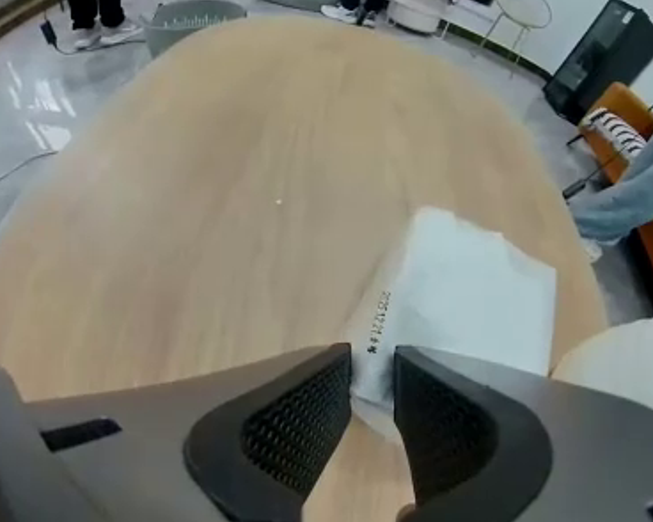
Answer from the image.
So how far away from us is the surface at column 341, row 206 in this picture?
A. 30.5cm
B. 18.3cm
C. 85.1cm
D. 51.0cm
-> B.
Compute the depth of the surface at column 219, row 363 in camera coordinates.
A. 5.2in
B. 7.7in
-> A.
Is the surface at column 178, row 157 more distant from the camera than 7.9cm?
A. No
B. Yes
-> B.
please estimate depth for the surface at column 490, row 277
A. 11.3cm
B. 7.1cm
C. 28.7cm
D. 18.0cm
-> A.
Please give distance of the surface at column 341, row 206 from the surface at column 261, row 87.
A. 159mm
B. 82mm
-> A.
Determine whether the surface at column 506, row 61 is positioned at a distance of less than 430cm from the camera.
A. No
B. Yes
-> B.
